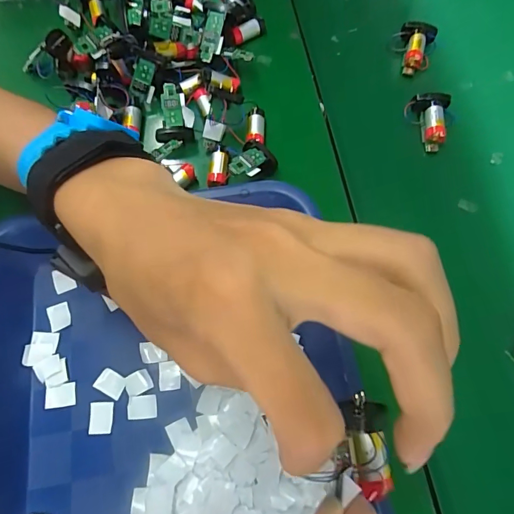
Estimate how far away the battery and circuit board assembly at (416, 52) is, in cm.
38.5
